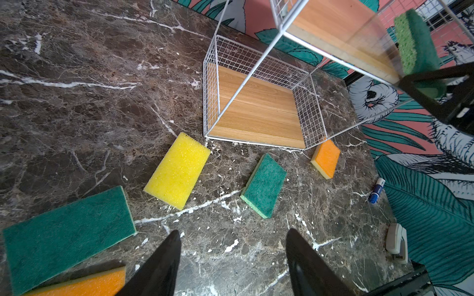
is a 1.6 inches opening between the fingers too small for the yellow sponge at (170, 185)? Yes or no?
Yes
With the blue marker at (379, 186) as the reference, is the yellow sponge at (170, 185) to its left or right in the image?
left
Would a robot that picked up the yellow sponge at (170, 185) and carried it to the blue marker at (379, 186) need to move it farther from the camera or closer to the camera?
farther
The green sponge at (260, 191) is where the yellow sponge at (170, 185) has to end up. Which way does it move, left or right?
right
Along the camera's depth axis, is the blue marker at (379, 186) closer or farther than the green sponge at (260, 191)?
farther
